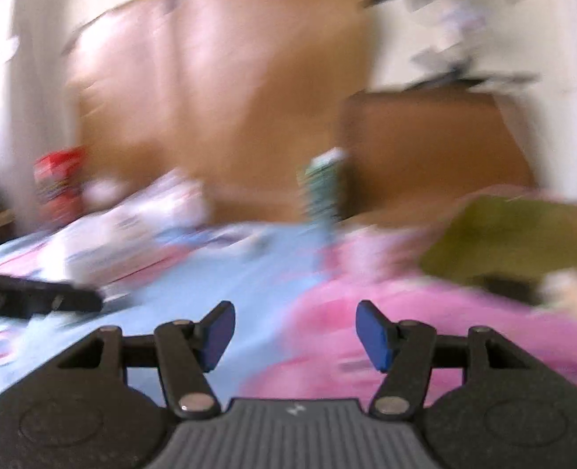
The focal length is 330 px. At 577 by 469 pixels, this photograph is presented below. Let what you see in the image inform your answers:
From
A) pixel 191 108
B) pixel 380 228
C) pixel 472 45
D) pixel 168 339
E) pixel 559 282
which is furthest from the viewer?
pixel 191 108

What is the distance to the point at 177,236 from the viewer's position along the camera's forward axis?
52.5 cm

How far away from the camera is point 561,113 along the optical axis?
1.363 ft

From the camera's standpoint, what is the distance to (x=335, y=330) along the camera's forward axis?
238 millimetres

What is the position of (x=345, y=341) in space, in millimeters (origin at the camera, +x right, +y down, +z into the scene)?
(40, 76, 223)

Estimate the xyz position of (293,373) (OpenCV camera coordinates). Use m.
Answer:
(0.003, 0.090, 0.199)

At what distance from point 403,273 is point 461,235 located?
0.080 m

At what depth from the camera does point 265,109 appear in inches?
22.20

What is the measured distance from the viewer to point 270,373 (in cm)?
20.2

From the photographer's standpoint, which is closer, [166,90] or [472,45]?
[472,45]

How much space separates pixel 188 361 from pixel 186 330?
0.022m

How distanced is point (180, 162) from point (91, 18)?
0.488 meters

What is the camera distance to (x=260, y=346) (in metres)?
0.228

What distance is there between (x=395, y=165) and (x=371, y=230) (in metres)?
0.248

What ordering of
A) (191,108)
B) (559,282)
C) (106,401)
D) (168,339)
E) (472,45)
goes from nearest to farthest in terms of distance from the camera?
(106,401) < (168,339) < (559,282) < (472,45) < (191,108)

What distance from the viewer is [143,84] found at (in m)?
0.616

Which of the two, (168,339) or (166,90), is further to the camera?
(166,90)

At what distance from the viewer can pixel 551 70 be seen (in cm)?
39.7

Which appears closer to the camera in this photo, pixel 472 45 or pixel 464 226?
pixel 464 226

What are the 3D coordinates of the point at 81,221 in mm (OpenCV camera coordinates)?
(-251, -14, 343)

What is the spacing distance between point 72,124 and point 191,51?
40.7 cm

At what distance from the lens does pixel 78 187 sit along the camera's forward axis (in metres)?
0.601

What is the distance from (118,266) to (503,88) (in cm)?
64.1
